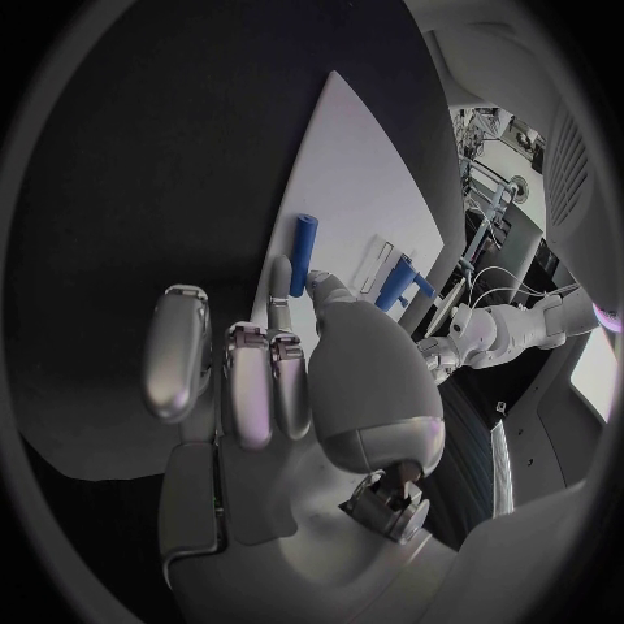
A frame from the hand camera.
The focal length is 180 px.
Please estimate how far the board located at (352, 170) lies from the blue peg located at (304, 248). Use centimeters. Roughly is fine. 6 centimeters or so.
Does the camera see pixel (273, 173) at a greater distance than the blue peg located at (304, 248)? no
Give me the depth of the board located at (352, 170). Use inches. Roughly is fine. I'd say 4 inches.
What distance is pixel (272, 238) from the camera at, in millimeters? Pixel (272, 238) sits about 114 millimeters away.
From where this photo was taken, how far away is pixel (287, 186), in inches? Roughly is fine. Its depth is about 4 inches.
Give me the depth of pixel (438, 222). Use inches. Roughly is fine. Roughly 10 inches.
